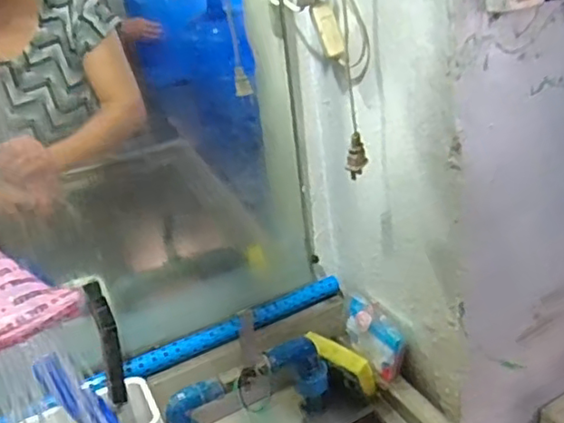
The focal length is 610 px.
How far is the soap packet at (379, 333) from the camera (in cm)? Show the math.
Edges: (347, 302), (401, 365)
Real size ≈ 10.7 cm
Size in the image = √((401 - 347)² + (365 - 302)²) = 83 px
Depth = focal length × real size / size in the image = 610 × 10.7 / 83 = 78.6 cm
